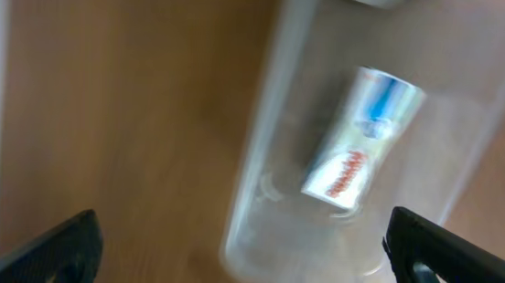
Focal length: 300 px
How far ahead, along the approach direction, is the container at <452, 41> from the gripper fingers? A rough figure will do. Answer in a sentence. The approach-axis offset between the TCP and the container at <452, 41> is 19 centimetres.
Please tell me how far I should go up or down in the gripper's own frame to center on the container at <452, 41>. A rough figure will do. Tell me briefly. The gripper should go 2 centimetres up.
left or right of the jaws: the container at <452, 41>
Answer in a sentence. To reach the container at <452, 41>, the hand has to go right.
